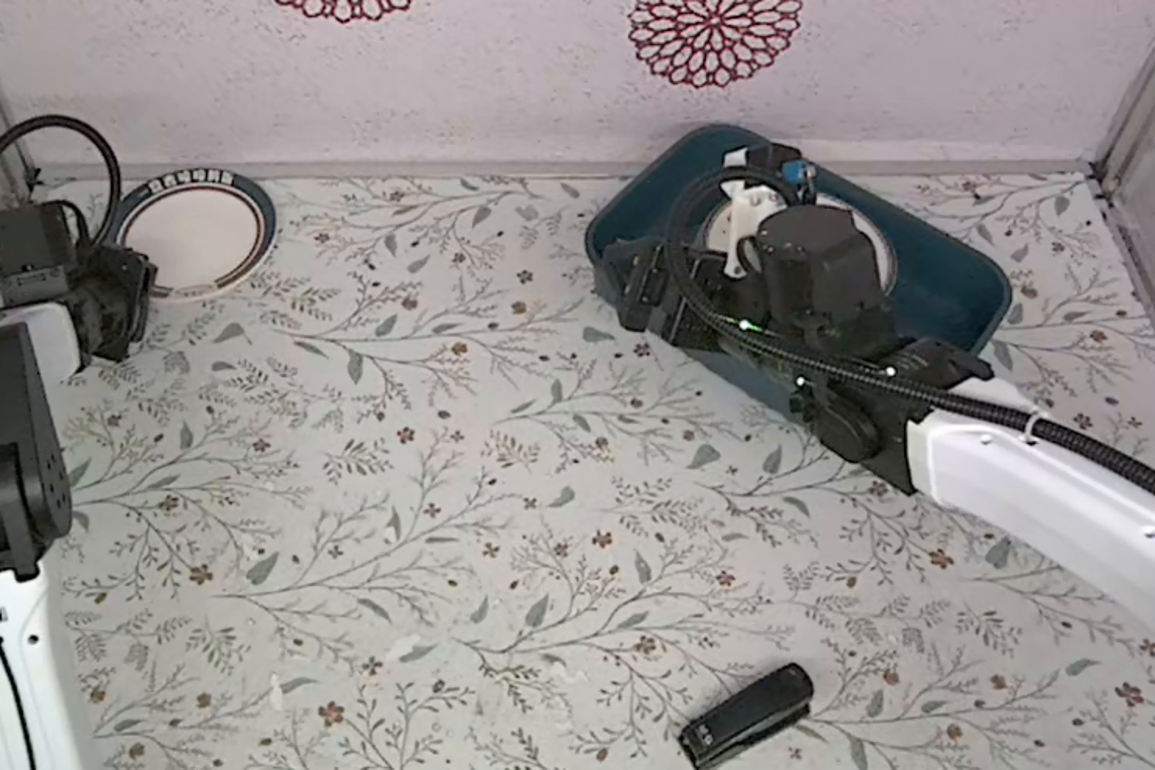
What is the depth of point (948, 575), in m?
0.954
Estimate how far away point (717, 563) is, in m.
0.958
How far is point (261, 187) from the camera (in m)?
1.225
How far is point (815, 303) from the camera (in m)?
0.676
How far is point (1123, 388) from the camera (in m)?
1.077
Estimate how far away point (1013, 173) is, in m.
1.258
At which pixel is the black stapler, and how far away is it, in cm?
(789, 689), 84.8 cm
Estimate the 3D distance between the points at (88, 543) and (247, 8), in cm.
52.1
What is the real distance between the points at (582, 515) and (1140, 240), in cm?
71.8
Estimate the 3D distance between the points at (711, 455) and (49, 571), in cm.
57.5
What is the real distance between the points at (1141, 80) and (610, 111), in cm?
55.0
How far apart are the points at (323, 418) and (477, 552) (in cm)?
19.4
